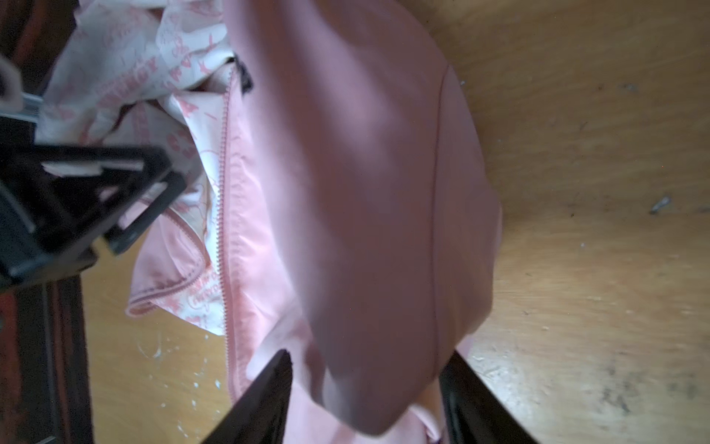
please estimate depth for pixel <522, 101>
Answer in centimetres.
~14.7 cm.

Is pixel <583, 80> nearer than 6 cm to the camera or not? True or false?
False.

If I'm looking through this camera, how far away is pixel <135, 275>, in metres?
~0.311 m.

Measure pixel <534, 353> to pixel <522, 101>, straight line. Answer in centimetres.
~14.1 cm.

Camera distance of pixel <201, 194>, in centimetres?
~25.8 cm.

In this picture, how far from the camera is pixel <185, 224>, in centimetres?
~25.3 cm.

